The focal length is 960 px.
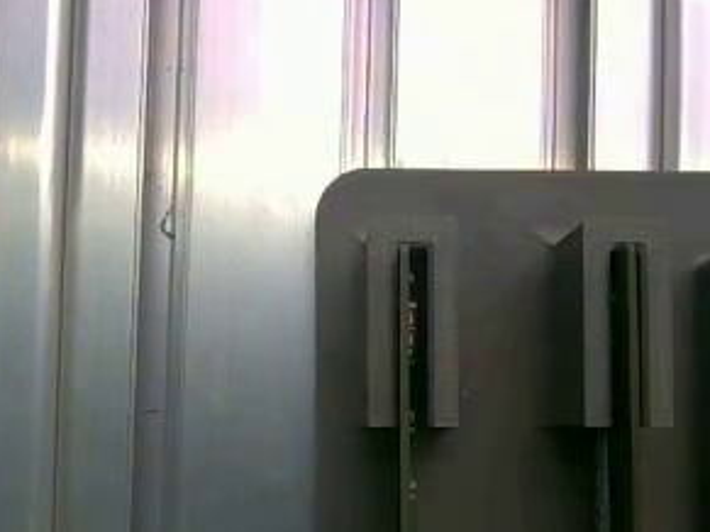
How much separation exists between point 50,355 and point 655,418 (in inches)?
4.50

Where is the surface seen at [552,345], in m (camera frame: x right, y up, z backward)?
(0.037, -0.015, -0.181)

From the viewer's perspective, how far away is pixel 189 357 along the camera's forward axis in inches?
7.36

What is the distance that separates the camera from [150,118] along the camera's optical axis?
0.198m

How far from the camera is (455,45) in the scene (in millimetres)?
200

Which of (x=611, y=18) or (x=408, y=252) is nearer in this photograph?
(x=408, y=252)

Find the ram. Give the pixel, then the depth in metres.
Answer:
(411, 511), 0.158 metres

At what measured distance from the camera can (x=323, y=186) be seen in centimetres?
19.3

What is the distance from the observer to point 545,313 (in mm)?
184

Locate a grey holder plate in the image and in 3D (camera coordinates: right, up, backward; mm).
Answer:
(520, 416), at (31, -28, -180)

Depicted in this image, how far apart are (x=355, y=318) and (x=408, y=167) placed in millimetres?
33

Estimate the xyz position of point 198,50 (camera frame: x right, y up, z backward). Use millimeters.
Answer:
(-31, 42, -198)

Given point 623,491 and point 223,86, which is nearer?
point 623,491

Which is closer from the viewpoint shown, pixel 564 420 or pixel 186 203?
pixel 564 420

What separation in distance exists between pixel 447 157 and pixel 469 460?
60 millimetres

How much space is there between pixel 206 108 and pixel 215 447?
0.067 meters

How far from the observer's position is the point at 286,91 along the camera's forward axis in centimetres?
19.7

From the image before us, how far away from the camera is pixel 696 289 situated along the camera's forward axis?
18.4cm

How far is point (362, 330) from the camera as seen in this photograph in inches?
7.19
